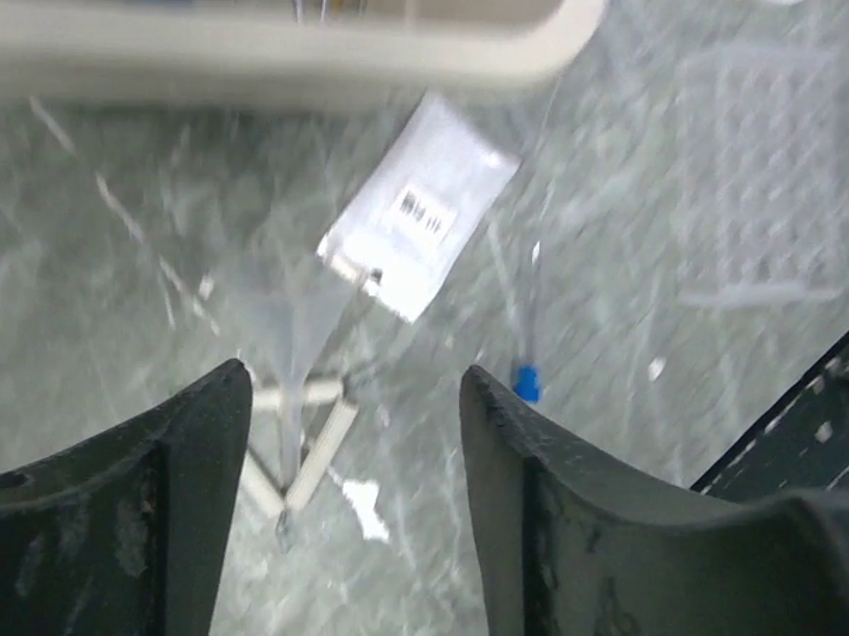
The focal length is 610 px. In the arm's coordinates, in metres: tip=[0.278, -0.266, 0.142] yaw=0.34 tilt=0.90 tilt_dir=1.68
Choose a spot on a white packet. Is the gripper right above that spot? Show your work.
White packet: at (394, 241)
Where the gripper would land: (283, 333)
Gap right in the picture: about 0.051 m
Gap up in the picture: about 0.043 m
Picture right, in the arm's axes = (cos(yaw), sin(yaw)) = (cos(0.34), sin(0.34)) = (0.943, 0.333)
Picture up, in the arm's axes = (-sin(yaw), cos(yaw)) = (-0.333, 0.943)
Move = gap right * picture right + gap up * picture up = 0.051 * (0.943, 0.333) + 0.043 * (-0.333, 0.943) = (0.034, 0.058) m
New position = tip + move = (0.278, -0.266) + (0.034, 0.058) = (0.312, -0.208) m
Distance to move = sqrt(0.034^2 + 0.058^2) = 0.067 m
Lined up (within 0.02 m)? 0.067 >= 0.02, so no
